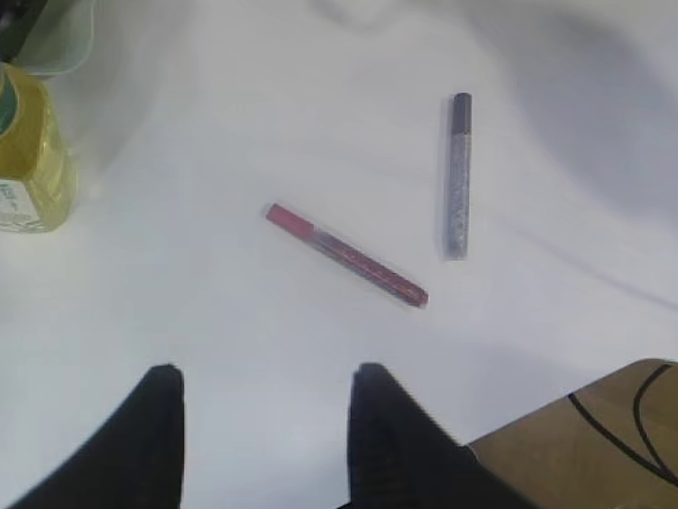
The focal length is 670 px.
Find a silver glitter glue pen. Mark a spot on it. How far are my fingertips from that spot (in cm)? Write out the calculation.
Where the fingertips would meet: at (269, 410), depth ≈ 12.0 cm
Silver glitter glue pen: at (460, 143), depth ≈ 51.3 cm
Forward = object depth - fingertip depth = 51.3 - 12.0 = 39.3 cm
Right of the fingertips ≈ 15.3 cm
Down from the fingertips ≈ -10.0 cm
Distance = sqrt(forward^2 + right^2 + down^2) = sqrt(39.3^2 + 15.3^2 + (-10.0)^2) = 43.3 cm
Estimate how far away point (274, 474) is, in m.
0.446
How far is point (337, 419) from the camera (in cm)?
46.0
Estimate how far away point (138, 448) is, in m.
0.088
